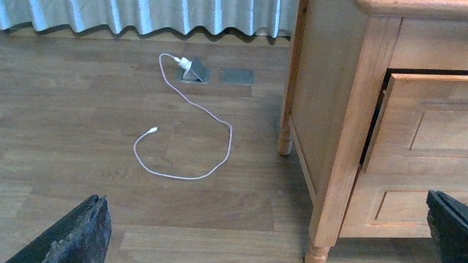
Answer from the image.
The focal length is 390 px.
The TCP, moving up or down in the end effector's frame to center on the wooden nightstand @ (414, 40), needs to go 6.0 cm down.
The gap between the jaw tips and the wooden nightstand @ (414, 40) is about 41.9 cm.
